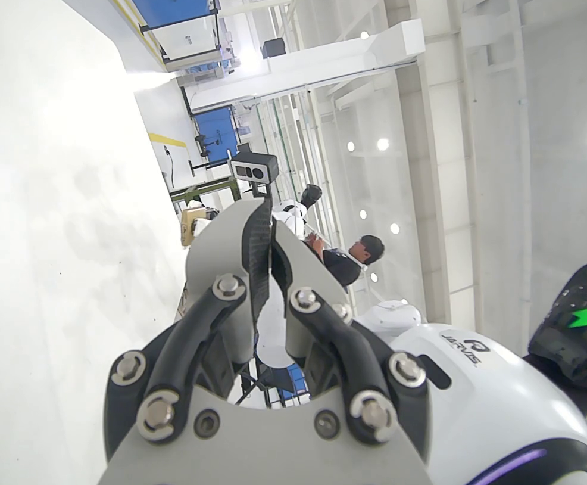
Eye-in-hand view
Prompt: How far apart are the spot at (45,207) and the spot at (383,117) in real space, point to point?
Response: Estimated: 4.71 meters.

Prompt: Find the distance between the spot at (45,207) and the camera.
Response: Somewhere near 0.27 meters.

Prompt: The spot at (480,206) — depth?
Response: 3.36 meters, roughly.

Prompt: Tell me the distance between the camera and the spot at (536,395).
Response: Depth: 0.37 meters.

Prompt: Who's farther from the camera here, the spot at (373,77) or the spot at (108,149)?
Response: The spot at (373,77) sits farther back.

